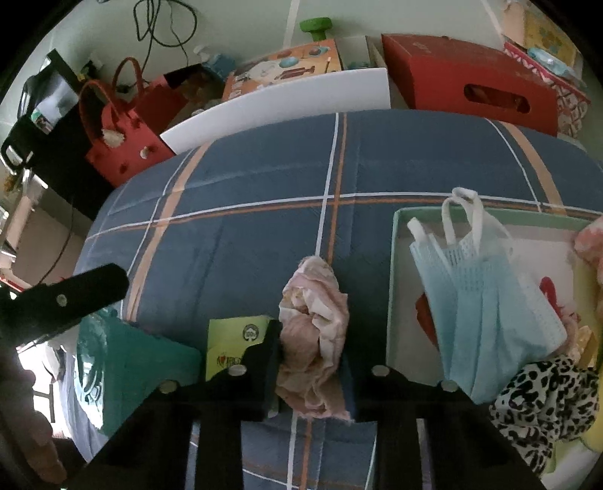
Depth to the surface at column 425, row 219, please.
Around 0.127 meters
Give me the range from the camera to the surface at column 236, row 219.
Around 0.204 meters
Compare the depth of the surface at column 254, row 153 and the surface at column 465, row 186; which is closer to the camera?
The surface at column 465, row 186
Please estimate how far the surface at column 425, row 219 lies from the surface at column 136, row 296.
Around 0.284 meters
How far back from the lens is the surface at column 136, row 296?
Around 0.209 meters
